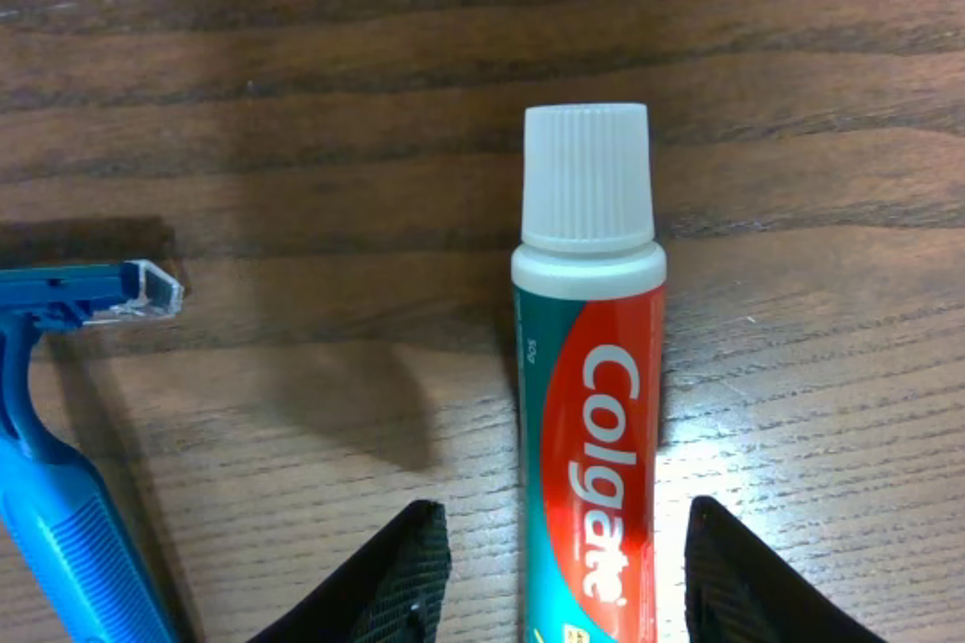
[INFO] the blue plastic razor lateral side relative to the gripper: left
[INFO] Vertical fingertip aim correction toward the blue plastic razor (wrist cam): up
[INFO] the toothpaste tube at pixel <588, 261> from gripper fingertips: 1.8 in
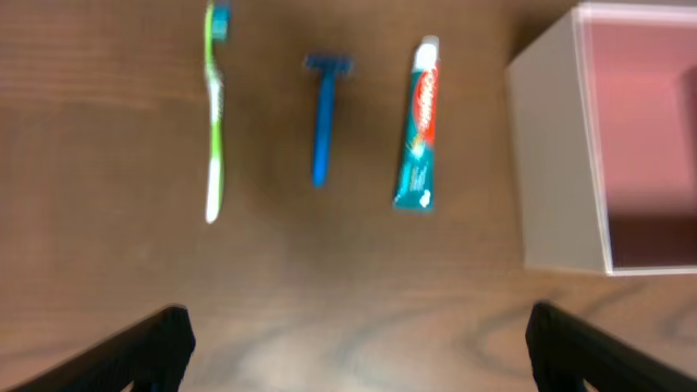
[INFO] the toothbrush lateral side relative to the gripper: left
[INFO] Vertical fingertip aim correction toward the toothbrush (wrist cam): up
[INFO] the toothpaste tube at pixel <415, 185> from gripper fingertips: 8.6 in
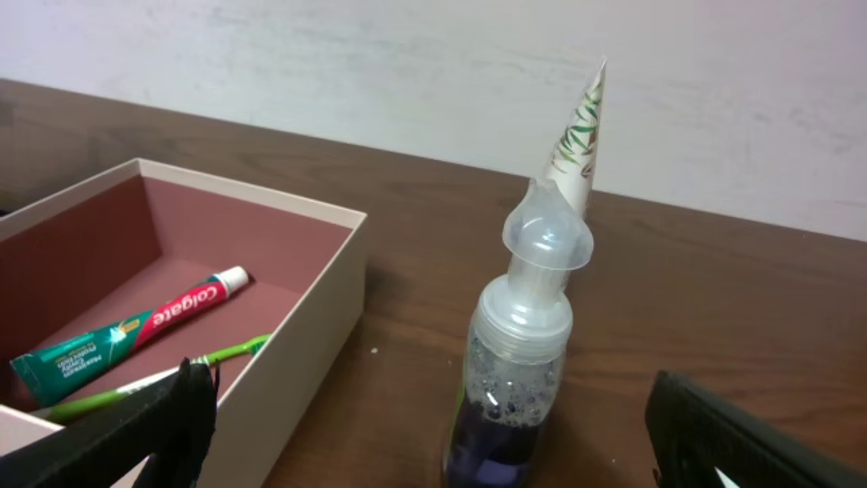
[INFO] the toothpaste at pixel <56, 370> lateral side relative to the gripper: left
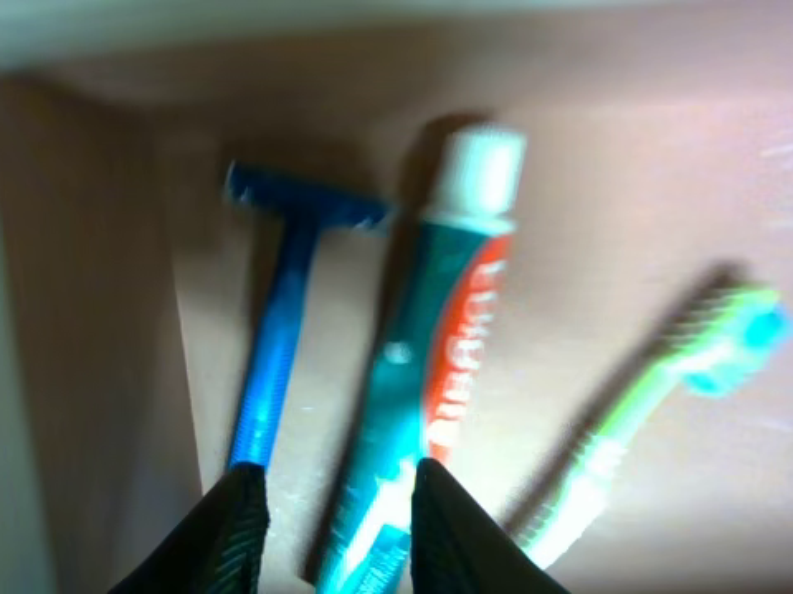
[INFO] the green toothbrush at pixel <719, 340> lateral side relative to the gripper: right
